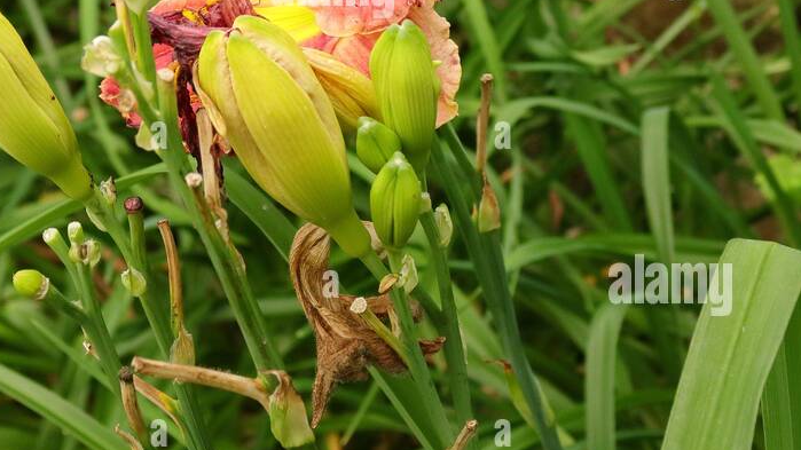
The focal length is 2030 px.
The real-world length of the green flower bud seen at (281, 123) comes to approximately 67 millimetres.
Measured across, the green flower bud seen at (281, 123) comes to 27 millimetres.
Comparing the green stalk seen at (497, 299) and the green flower bud seen at (281, 123), the more distant object is the green stalk.
